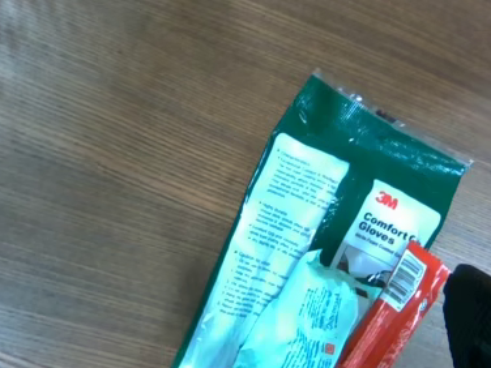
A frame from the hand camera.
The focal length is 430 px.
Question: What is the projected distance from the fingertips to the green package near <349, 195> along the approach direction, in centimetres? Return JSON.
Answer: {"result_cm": 15.8}

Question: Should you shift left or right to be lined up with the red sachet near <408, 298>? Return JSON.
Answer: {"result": "right"}

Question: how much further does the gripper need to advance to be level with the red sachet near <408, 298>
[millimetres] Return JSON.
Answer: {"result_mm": 106}

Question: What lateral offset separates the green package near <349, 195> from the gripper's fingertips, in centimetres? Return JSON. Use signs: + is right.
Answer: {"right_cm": 8.0}

